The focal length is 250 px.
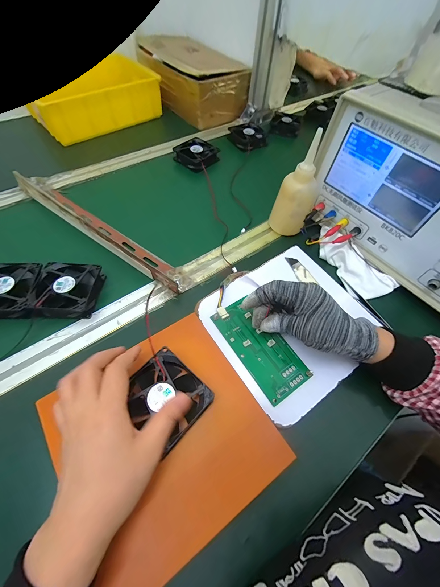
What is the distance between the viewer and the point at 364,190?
14.45 inches

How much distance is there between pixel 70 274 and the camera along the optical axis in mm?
361

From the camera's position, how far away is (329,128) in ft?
1.17

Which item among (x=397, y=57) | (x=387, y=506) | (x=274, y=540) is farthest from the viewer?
(x=397, y=57)

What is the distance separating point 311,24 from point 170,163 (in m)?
0.39

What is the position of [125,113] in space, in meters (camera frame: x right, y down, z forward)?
(-0.231, -0.439, 0.599)

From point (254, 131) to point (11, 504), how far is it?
948mm

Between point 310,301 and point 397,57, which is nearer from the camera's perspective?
point 310,301

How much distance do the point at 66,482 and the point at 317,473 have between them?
26.0 cm

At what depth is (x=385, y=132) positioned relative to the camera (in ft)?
1.02

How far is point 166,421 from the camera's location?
21.8 cm

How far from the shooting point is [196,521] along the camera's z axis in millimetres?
229

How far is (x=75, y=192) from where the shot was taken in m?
0.49

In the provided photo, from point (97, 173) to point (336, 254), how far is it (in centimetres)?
49.9

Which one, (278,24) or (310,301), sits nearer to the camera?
(310,301)

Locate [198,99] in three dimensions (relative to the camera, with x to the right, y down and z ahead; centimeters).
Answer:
(-5.0, -46.1, 58.2)

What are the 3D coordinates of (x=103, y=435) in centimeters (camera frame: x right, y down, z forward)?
(-9.2, 11.2, 19.2)

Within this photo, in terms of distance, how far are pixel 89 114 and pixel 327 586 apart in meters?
0.80

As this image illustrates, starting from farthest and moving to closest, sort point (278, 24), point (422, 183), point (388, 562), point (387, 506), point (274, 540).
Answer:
point (278, 24) → point (422, 183) → point (274, 540) → point (387, 506) → point (388, 562)

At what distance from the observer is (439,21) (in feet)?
1.10

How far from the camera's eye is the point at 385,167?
0.33m

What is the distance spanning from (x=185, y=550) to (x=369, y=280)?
0.40m

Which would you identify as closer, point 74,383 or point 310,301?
point 74,383
